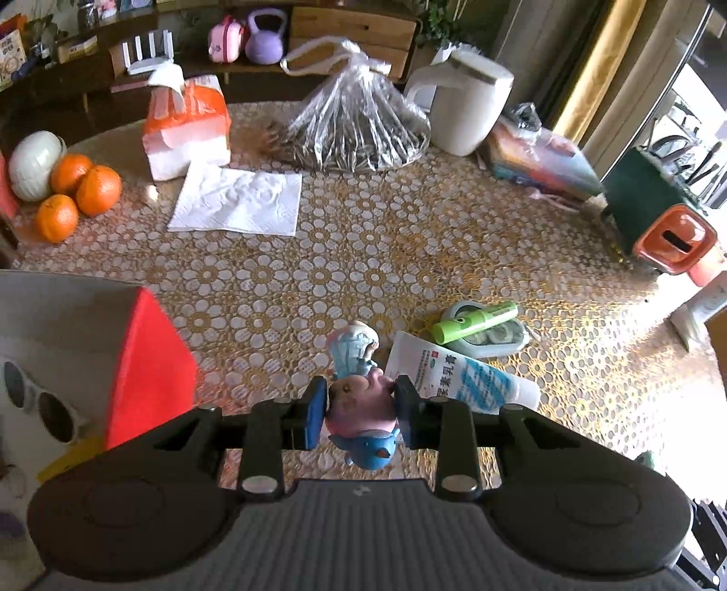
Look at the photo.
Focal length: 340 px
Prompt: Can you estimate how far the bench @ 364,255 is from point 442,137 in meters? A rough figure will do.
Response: approx. 0.23m

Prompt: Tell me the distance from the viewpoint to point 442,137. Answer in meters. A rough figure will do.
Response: approx. 0.41m

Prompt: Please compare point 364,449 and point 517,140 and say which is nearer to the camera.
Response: point 364,449

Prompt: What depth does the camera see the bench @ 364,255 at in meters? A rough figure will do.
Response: approx. 0.31m

